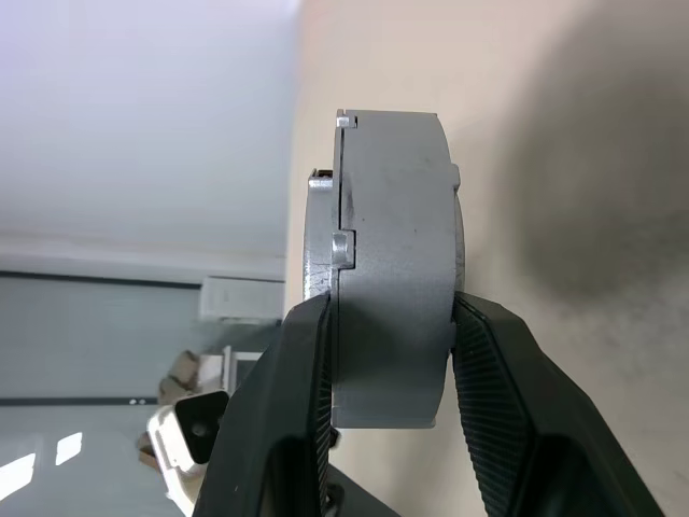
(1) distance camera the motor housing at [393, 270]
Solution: 3.5 inches
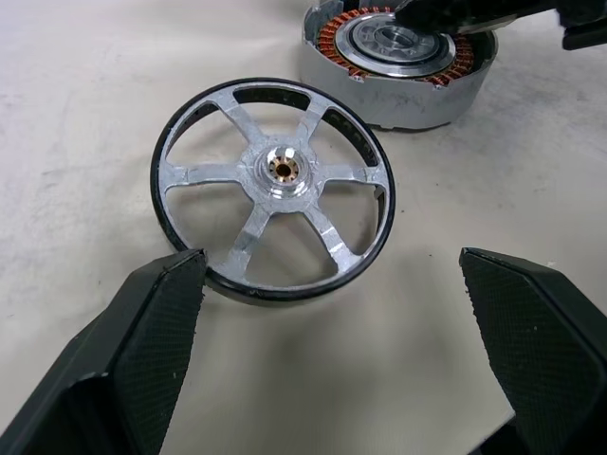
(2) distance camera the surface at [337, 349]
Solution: 4.6 inches
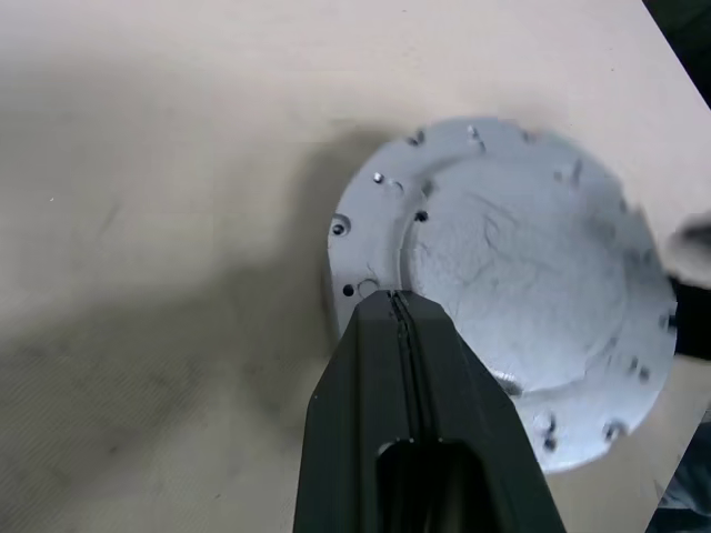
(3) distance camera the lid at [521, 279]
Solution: 4.4 inches
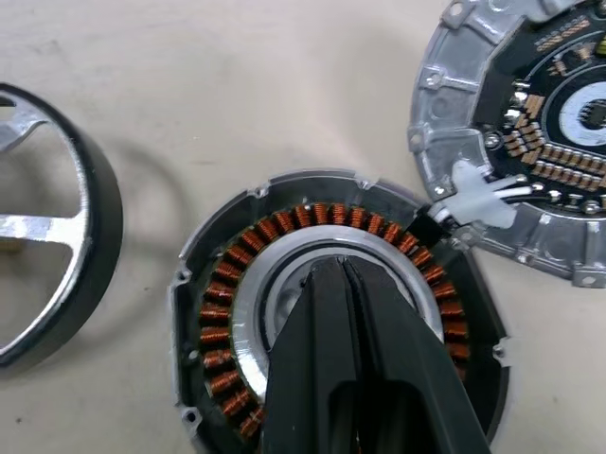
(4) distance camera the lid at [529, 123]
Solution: 4.1 inches
